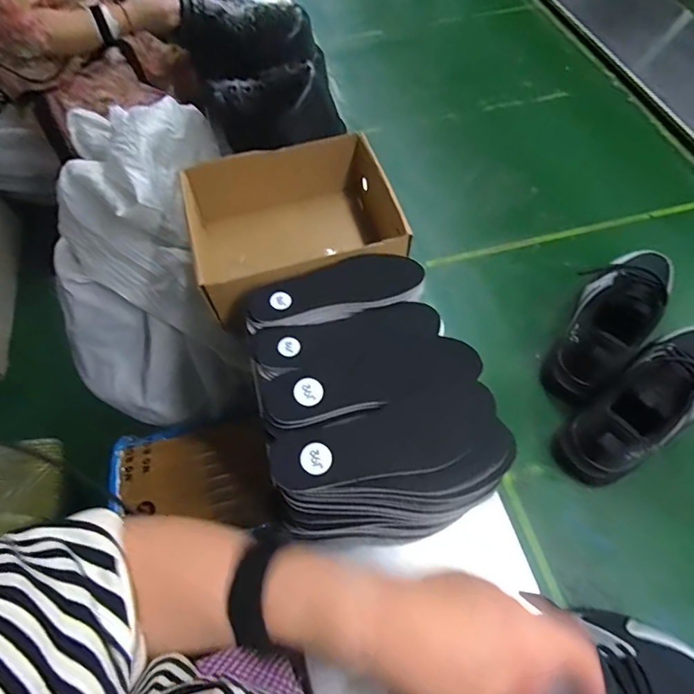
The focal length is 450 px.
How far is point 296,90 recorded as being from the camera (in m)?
0.61

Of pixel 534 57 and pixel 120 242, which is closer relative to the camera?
pixel 120 242

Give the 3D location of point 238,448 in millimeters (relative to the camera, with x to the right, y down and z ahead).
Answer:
(-189, 176, 788)

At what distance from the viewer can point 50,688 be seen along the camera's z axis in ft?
0.53

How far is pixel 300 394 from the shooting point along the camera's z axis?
43.6 cm

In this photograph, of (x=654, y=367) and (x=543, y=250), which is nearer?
(x=654, y=367)

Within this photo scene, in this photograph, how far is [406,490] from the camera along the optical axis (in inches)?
15.76

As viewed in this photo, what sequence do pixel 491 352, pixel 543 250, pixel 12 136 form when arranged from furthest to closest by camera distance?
pixel 12 136, pixel 543 250, pixel 491 352

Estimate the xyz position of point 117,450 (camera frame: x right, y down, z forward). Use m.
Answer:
(-0.393, 0.177, 0.780)

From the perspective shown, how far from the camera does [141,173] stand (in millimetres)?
660

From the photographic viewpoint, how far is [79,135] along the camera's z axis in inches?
30.52

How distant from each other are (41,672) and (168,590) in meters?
0.12

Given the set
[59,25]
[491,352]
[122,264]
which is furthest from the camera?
[59,25]

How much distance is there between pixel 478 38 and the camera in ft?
3.26

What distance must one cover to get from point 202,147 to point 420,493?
0.66 meters

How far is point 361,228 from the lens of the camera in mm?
709

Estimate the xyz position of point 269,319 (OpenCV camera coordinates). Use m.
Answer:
(-0.088, -0.031, 0.517)

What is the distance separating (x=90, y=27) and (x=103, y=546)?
1130mm

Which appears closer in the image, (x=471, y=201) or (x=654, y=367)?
(x=654, y=367)

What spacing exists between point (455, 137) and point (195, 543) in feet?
2.56

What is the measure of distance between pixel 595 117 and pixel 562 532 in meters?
0.72

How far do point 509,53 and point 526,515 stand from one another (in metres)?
0.92

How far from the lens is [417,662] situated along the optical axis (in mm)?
207
